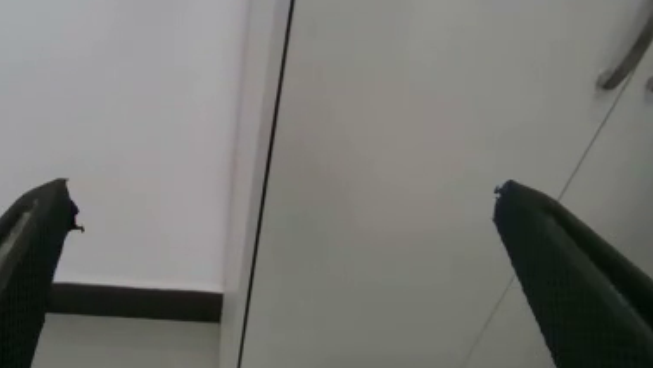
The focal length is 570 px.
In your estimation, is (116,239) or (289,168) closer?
(289,168)

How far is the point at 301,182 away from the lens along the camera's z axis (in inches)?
15.89

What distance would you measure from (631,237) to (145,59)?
1.588 feet

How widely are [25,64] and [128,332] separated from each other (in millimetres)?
409

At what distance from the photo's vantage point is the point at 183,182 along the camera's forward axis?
68.6cm

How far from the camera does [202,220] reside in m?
0.725

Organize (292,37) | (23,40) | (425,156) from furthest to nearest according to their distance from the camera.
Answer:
(23,40) → (425,156) → (292,37)

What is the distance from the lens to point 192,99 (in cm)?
62.4

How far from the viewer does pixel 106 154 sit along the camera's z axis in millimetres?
648

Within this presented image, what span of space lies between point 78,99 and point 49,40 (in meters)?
0.070

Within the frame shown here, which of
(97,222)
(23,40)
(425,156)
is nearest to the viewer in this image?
(425,156)

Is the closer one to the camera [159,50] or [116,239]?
[159,50]

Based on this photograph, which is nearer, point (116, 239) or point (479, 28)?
point (479, 28)

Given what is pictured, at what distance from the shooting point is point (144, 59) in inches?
23.29

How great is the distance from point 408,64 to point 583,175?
0.560 ft

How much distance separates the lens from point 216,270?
2.556 feet

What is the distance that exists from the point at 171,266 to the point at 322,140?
459 mm

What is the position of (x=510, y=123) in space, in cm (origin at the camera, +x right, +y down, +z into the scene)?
(12.1, -4.0, 40.5)

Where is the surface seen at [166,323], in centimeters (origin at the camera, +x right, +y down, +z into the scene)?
(-24.1, 21.0, 80.7)

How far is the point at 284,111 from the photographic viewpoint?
367 millimetres

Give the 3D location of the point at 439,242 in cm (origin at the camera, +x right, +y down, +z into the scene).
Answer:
(8.7, 4.7, 46.2)

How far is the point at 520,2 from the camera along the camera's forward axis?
13.96 inches

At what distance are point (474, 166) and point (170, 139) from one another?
36.9 cm
